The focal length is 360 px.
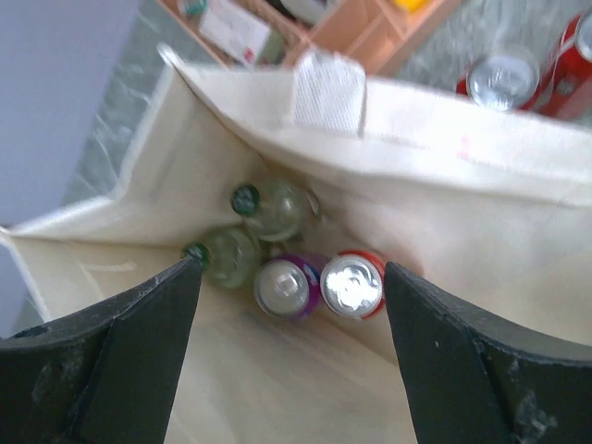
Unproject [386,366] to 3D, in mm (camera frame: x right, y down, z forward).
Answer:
(100, 156, 396)

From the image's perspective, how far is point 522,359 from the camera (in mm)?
62

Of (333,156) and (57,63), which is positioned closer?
(333,156)

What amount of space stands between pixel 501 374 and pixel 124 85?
65.0cm

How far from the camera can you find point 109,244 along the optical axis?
241 mm

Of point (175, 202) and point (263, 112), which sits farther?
point (175, 202)

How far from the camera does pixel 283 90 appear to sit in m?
0.188

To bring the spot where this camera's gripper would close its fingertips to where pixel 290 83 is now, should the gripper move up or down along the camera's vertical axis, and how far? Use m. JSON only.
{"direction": "up", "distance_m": 0.091}

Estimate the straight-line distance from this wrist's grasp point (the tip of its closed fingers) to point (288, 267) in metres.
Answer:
0.191

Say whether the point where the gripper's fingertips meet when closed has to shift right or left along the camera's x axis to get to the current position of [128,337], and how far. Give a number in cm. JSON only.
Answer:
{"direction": "left", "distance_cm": 4.3}

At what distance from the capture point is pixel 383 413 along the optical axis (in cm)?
32.1

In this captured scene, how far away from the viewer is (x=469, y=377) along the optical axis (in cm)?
8.0

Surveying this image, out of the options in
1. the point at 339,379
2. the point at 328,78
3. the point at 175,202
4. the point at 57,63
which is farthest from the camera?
the point at 57,63

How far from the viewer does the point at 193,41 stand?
54.2 cm

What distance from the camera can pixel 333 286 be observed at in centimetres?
32.6

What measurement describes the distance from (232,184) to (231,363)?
0.459 ft

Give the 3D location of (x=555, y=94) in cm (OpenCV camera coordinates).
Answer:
(24.3, -12.1, 33.5)

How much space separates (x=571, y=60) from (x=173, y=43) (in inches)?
20.09

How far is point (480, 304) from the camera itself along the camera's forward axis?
32.0 centimetres

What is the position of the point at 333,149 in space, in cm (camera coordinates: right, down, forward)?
(2.2, -4.4, 21.1)

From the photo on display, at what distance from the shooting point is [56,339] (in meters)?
0.070

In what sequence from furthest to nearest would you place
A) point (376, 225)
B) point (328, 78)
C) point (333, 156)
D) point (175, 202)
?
point (376, 225) > point (175, 202) > point (333, 156) > point (328, 78)

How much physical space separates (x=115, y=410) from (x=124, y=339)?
0.016 m

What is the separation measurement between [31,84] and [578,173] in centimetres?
62.6

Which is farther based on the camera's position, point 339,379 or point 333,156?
point 339,379

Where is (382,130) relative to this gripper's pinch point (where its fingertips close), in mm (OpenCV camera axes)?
(47, -70, 49)

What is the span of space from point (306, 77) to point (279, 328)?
27.1 centimetres
